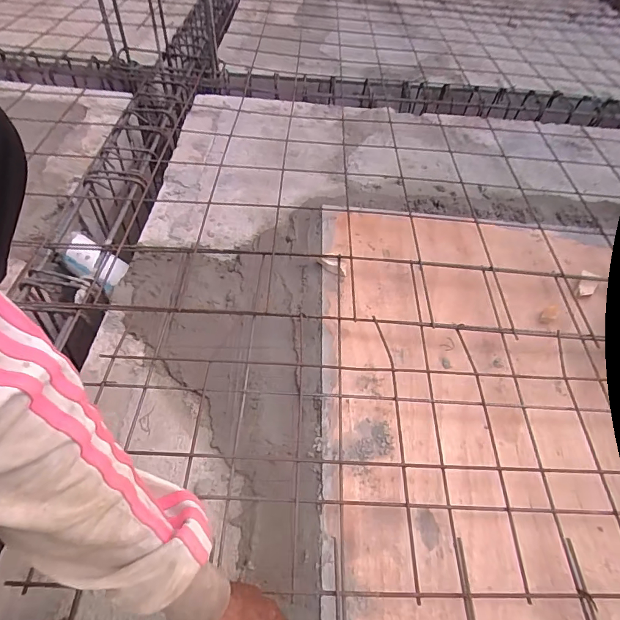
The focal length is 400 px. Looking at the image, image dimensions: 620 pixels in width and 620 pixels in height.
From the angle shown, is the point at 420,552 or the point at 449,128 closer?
the point at 420,552

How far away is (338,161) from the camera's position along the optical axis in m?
1.081

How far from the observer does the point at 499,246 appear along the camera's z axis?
36.19 inches

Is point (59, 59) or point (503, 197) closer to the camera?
point (503, 197)

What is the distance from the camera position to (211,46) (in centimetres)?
141.5

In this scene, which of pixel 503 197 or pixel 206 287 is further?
pixel 503 197

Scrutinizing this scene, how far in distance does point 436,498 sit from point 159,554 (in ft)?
1.314

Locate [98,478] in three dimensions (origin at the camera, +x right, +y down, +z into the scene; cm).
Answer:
(-15.8, 12.6, 29.6)

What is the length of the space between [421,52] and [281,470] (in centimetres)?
165.6

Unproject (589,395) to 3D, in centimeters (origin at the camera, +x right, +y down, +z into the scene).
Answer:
(47.8, 14.6, 67.8)

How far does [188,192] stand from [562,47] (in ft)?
6.440

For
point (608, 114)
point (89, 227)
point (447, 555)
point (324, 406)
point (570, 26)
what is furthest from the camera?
point (570, 26)

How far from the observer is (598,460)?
0.633 meters

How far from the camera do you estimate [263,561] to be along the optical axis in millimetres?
512

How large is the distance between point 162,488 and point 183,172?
2.801 ft

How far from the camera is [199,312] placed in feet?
2.334

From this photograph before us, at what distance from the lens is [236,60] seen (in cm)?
147.1

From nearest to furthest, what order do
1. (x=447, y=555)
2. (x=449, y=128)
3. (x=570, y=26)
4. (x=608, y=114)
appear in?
(x=447, y=555)
(x=449, y=128)
(x=608, y=114)
(x=570, y=26)

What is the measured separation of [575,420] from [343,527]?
42.9cm

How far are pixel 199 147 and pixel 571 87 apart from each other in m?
1.429

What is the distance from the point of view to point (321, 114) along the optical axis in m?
1.253

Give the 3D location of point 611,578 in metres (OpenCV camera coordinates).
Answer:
(0.402, 0.358, 0.527)

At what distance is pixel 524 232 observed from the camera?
3.106ft
